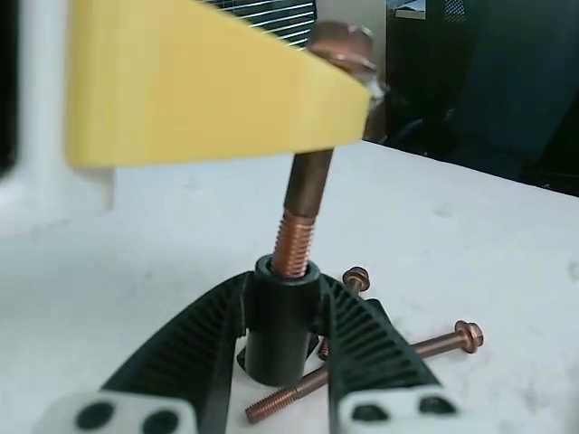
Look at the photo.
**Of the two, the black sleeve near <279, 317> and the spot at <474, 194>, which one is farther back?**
the spot at <474, 194>

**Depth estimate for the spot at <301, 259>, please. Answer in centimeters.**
12.3 centimeters

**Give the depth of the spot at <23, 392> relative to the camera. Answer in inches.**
9.3 inches

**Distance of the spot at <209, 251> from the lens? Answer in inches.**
13.4 inches

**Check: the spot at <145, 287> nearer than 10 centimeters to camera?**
no

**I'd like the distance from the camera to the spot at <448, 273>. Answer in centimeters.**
31.4 centimeters

